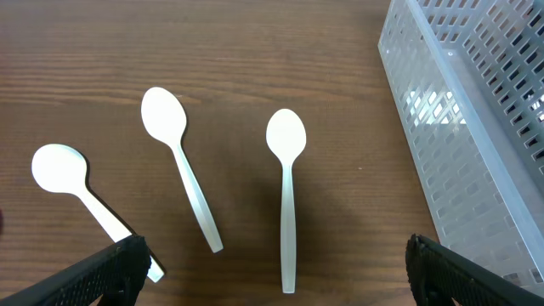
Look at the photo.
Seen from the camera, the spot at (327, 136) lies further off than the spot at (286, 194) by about 1.4 in.
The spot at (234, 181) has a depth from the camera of 9.3 in.
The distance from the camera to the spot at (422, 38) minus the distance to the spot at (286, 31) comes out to -5.1 in.
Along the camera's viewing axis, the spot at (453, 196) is 7.6 in out.
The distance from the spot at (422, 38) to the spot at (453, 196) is 5.1 in.
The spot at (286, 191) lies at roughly 9.1 in from the camera.
